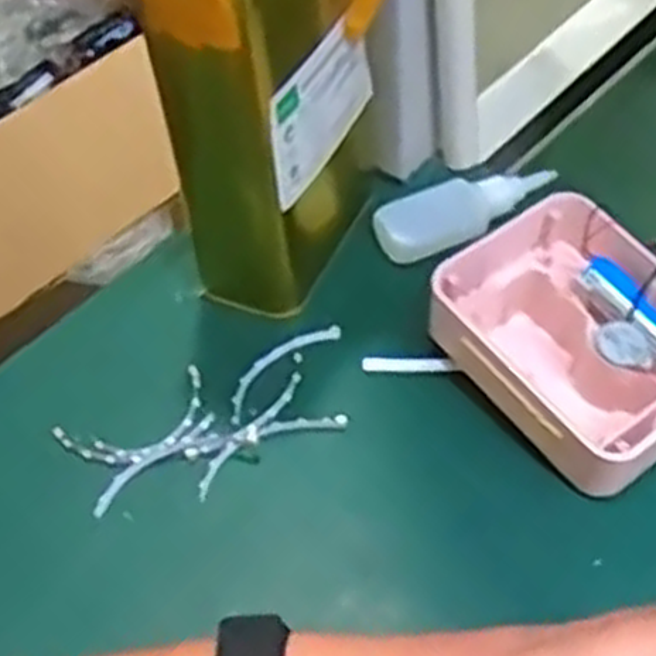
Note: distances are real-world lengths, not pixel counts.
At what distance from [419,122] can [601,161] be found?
265 millimetres

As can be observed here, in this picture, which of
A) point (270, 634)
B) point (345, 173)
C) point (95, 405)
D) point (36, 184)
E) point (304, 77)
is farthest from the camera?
point (36, 184)

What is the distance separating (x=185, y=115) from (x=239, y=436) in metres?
0.153

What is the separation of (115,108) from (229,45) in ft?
3.095

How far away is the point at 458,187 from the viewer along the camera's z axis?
591 mm

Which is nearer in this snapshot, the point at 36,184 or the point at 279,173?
the point at 279,173

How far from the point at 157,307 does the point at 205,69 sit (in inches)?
5.87

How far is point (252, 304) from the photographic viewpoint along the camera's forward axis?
56.5 cm

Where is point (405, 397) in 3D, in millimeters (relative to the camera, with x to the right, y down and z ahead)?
(39, 36, 550)

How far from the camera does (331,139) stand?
526 mm

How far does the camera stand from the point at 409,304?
575mm

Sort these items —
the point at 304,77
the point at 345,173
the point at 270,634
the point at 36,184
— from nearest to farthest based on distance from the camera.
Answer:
1. the point at 270,634
2. the point at 304,77
3. the point at 345,173
4. the point at 36,184

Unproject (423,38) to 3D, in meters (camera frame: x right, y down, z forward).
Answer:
(0.050, -0.153, 0.562)

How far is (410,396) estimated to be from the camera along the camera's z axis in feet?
1.804

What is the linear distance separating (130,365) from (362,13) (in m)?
0.206

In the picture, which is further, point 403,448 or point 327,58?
point 403,448

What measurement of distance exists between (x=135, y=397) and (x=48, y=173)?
878 mm

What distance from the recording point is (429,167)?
62.6 centimetres

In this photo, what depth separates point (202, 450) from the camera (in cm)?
51.4

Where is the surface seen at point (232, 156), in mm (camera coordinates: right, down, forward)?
(-45, -81, 505)

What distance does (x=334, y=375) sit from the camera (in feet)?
1.779

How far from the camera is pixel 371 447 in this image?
1.843 ft

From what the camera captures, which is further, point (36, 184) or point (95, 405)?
point (36, 184)
